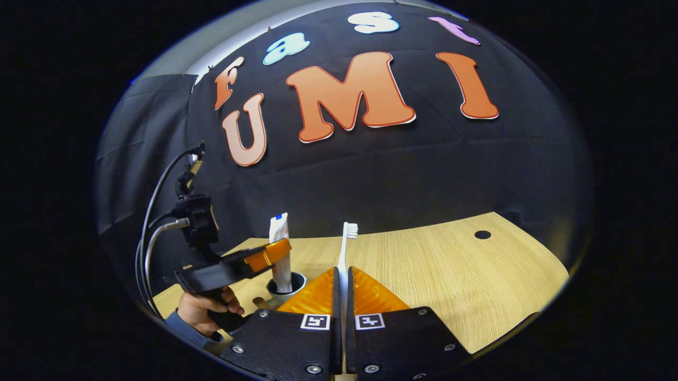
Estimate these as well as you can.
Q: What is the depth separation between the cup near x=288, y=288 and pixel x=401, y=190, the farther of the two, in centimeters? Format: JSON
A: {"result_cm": 24.5}
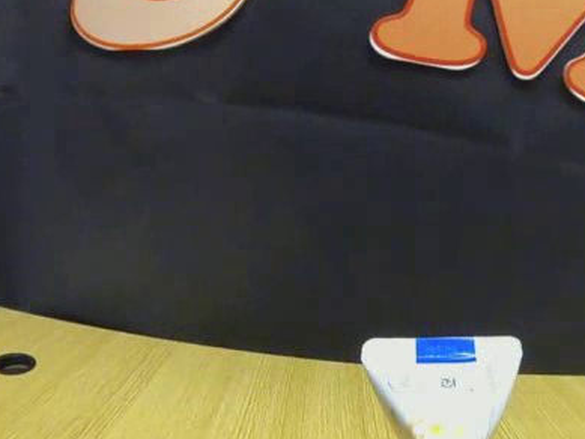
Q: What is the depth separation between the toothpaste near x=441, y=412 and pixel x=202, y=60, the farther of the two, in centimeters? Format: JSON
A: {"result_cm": 43.3}
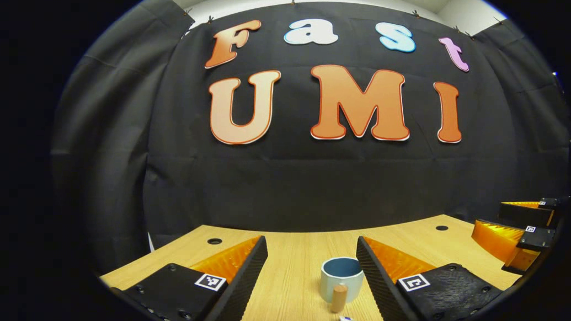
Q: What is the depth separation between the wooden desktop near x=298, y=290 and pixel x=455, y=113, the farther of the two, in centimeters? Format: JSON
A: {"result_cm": 18.7}
